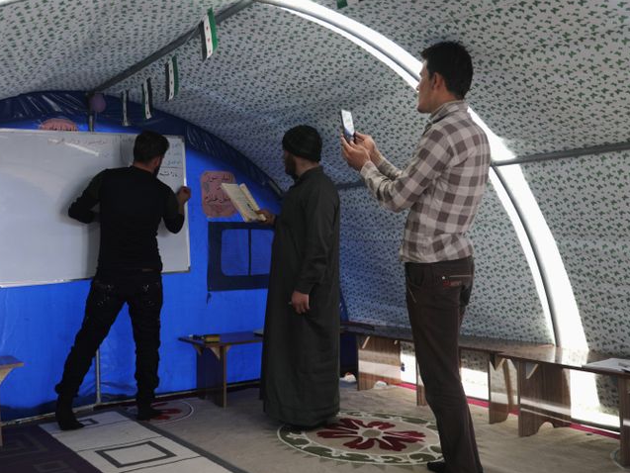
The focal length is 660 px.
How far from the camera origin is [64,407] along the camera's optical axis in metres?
3.88

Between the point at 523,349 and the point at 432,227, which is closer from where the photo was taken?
the point at 432,227

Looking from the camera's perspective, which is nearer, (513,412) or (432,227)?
(432,227)

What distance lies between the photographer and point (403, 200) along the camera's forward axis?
264cm

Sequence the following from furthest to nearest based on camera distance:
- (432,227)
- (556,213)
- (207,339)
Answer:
(207,339), (556,213), (432,227)

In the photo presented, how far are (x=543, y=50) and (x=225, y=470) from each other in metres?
2.36

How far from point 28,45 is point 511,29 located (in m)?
2.26

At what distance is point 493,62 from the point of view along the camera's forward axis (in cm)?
302

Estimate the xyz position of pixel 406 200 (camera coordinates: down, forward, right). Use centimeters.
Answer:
(-14, 265, 37)

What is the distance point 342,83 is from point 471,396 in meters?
2.33

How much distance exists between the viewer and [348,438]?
3607mm

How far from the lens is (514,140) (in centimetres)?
347

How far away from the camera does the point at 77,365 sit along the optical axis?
3.87m

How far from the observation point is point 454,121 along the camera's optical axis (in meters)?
2.64

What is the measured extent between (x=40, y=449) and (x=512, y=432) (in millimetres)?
2607

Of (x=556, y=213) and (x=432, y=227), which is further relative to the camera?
(x=556, y=213)

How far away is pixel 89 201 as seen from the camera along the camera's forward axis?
4.13 m

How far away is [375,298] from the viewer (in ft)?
17.4

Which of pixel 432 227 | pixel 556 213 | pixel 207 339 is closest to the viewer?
pixel 432 227

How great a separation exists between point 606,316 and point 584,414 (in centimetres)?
62

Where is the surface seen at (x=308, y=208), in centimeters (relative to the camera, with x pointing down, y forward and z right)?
(-15, 358, -4)

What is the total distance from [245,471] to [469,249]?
1.47m

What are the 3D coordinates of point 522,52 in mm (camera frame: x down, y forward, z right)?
(-790, 2864, 894)
